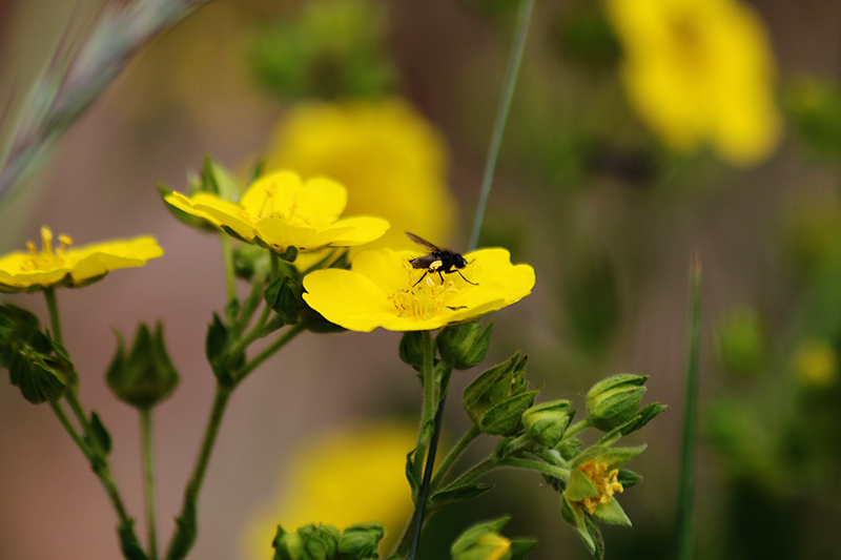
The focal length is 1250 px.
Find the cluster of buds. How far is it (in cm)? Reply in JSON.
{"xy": [562, 442], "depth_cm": 10.9}
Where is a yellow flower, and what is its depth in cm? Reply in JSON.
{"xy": [415, 298], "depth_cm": 11.8}
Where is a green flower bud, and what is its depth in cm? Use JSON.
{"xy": [142, 370], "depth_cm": 12.0}
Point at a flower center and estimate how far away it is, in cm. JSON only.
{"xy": [423, 297], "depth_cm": 11.8}
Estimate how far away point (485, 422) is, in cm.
10.8
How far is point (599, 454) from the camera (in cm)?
10.6
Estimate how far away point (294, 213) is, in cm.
12.2
